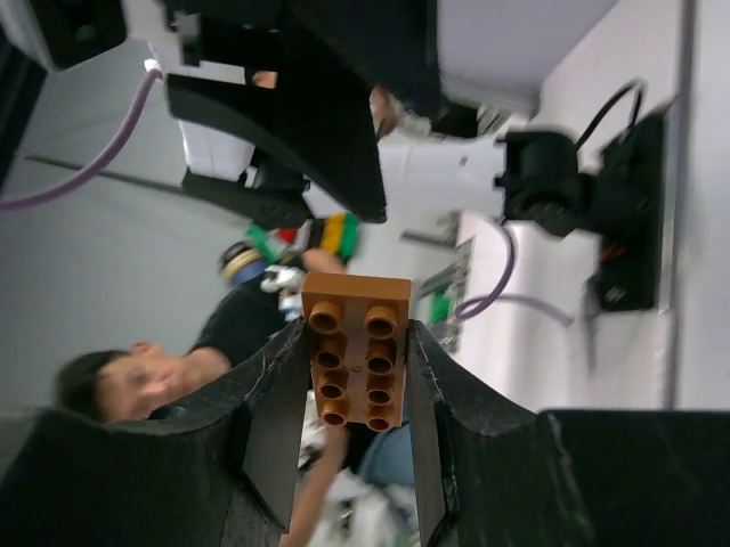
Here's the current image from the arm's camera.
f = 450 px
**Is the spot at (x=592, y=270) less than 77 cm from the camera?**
yes

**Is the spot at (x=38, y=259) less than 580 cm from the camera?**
yes

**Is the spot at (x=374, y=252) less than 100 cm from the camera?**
no

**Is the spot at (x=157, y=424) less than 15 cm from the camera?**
yes

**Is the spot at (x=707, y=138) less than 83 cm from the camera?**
yes

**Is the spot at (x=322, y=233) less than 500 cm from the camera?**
yes

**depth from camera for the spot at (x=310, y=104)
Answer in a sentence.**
From the lens, the spot at (x=310, y=104) is about 21.9 cm away.

